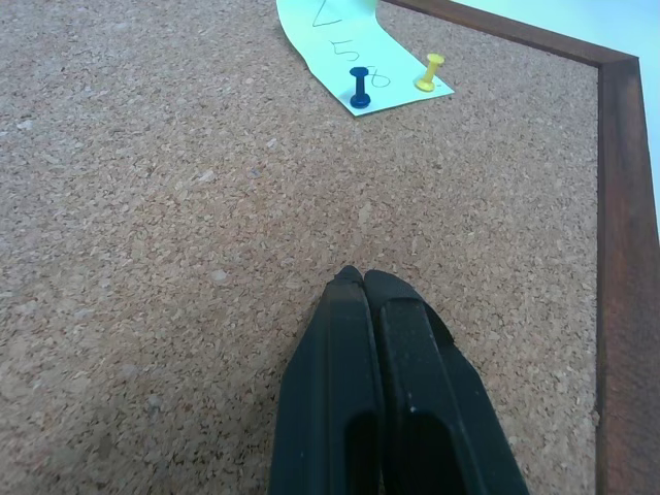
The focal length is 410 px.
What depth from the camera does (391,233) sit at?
0.390 ft

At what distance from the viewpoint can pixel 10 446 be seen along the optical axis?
7.7 centimetres

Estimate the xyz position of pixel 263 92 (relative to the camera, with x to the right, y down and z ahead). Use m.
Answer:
(-0.025, -0.059, 0.151)

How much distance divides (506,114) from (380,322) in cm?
12.6

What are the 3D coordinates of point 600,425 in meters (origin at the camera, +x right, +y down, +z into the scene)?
(0.062, 0.040, 0.093)

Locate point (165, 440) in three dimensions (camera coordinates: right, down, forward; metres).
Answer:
(-0.033, 0.038, 0.081)

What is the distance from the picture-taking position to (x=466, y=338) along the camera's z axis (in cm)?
10.2

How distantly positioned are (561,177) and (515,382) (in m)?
0.083

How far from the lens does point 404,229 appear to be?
12.0 cm

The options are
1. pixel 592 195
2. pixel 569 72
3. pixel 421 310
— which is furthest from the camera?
pixel 569 72

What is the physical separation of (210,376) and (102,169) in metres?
0.073

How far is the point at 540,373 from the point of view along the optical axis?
9.9cm

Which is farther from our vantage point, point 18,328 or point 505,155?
point 505,155

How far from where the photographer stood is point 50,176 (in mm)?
116

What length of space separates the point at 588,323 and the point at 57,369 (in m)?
0.130

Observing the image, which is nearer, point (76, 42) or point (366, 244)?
point (366, 244)

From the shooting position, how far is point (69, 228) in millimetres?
106

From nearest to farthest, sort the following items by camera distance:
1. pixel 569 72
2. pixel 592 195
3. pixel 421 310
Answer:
pixel 421 310 → pixel 592 195 → pixel 569 72

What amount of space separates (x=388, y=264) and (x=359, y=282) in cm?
1.9

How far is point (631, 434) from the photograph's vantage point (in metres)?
0.091

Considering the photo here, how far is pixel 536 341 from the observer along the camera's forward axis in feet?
0.341

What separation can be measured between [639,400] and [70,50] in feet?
0.700

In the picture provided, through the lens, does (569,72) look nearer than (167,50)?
No
